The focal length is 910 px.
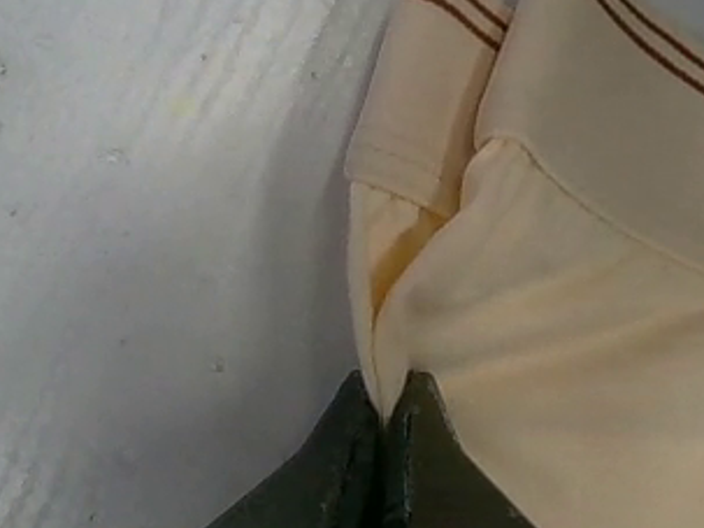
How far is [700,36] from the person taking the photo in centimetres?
15.7

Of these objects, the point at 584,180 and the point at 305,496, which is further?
the point at 584,180

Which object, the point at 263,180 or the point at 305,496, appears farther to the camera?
the point at 263,180

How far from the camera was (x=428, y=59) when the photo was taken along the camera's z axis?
5.70 inches

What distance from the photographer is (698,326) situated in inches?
5.97

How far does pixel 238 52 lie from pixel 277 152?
0.056 ft

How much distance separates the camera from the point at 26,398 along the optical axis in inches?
5.79

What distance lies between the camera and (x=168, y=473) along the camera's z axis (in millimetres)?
151

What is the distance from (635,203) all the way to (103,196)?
8.6 cm

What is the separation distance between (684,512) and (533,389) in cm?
3.6

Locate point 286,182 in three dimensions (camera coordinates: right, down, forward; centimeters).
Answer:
(-1.0, -1.3, 15.0)

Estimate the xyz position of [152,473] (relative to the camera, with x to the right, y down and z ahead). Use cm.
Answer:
(-3.2, 3.3, 15.0)

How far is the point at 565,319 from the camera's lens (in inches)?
5.89

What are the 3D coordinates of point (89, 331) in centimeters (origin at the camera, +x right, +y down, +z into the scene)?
(-4.1, 1.0, 14.8)

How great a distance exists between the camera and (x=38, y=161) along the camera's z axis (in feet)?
0.476

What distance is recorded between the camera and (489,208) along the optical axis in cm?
14.4

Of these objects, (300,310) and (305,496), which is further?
(300,310)

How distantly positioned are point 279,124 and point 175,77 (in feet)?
0.059

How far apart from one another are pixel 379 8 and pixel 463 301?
0.051 meters

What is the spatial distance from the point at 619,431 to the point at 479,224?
0.044m

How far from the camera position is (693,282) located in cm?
15.1
